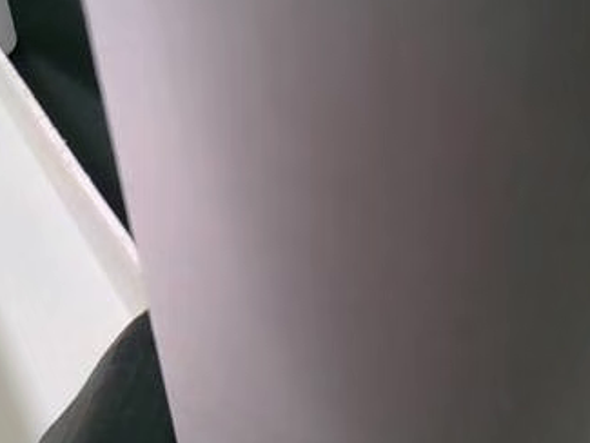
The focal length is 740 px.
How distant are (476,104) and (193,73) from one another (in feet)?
0.060

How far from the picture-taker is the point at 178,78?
0.049 metres

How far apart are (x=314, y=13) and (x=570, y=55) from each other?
0.015m

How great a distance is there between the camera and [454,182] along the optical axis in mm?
47

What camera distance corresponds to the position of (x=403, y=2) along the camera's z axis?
43mm

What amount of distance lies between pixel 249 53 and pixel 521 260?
23mm

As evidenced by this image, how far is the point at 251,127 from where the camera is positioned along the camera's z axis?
0.159ft

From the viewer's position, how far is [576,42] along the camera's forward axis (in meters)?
0.042

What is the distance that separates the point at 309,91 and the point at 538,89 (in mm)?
14

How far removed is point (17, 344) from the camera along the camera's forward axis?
217 millimetres

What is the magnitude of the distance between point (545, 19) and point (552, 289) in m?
0.019

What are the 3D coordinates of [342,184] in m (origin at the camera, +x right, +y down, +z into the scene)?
(0.003, -0.002, 0.048)

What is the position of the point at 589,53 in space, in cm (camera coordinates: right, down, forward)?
(1.7, -1.0, 4.3)

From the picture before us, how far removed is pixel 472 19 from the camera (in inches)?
1.67

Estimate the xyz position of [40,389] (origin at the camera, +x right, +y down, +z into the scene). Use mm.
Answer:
(-70, 46, 201)

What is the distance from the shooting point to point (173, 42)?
0.048 meters

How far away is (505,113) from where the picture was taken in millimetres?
45
